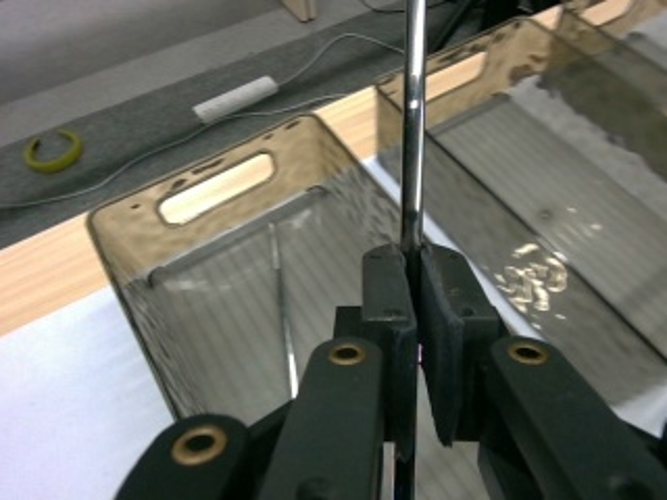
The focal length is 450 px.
The direct distance between the point at <30, 61> and the smoky rippled plastic bin seen at <601, 198> works out to 1920 mm.
The distance from the camera to the smoky rippled plastic bin seen at <601, 198> comes out to 343 mm.
Along the camera's viewing axis, the point at <524, 105> is 402 mm out.
The estimated distance from the point at <132, 165> to the point at <11, 265> is 1045 mm.
